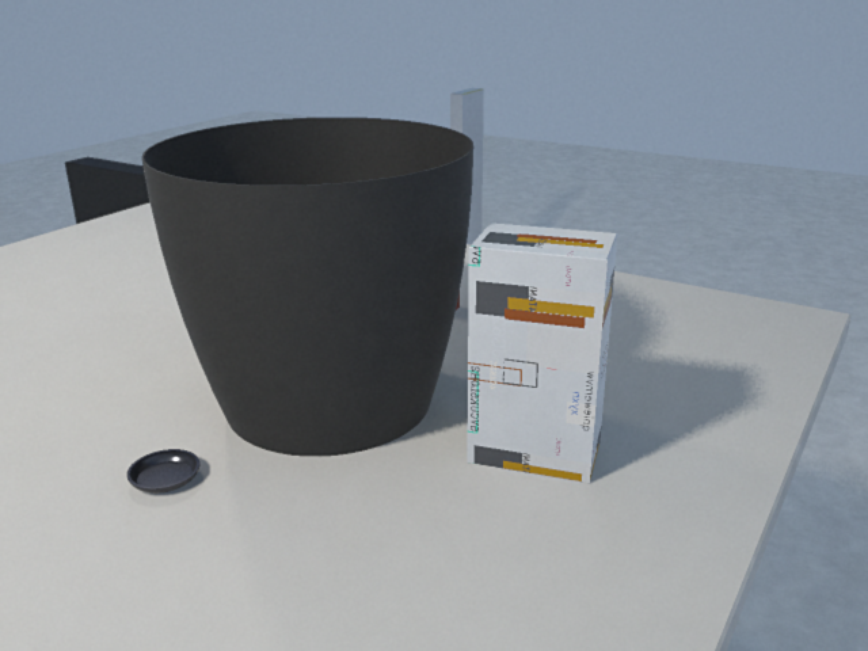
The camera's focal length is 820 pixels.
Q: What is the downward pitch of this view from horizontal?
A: Approximately 24 deg.
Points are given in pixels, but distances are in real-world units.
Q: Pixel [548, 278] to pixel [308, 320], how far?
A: Approximately 0.164 m.
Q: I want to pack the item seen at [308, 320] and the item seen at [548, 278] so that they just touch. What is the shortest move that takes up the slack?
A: Approximately 0.020 m.
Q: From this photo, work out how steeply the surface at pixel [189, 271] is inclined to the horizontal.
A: Approximately 83 deg.
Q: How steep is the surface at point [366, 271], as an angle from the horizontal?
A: Approximately 85 deg.
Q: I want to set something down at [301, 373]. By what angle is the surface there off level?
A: Approximately 78 deg.
